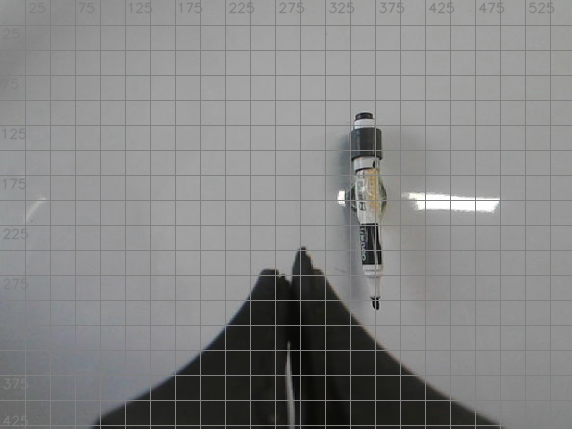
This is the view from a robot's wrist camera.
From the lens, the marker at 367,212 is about 333 mm away.
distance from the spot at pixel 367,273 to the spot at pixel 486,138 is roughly 142 mm
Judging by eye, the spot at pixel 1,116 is 381 mm from the camera.
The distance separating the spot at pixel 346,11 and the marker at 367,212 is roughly 167 mm.
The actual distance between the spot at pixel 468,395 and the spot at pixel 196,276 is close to 216 mm.
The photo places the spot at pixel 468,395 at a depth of 345 mm.
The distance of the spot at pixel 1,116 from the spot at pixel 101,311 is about 176 mm.
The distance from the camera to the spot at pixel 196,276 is 363 mm.
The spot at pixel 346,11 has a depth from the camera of 374 mm.
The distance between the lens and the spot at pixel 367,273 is 331 mm.
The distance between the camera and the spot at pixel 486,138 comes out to 359 mm.
